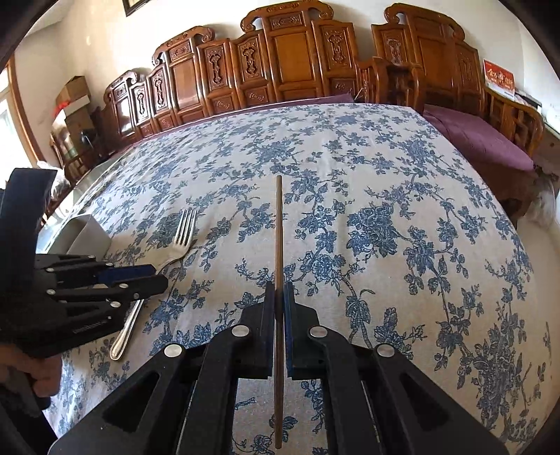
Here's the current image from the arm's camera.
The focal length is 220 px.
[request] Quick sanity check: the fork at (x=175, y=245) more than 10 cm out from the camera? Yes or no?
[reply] Yes
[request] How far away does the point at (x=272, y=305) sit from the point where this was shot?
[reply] 9.9 cm
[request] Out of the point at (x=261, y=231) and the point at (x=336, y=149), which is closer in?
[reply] The point at (x=261, y=231)
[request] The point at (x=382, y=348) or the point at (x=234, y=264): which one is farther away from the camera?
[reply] The point at (x=234, y=264)
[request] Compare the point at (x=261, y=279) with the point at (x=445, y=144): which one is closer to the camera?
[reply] The point at (x=261, y=279)
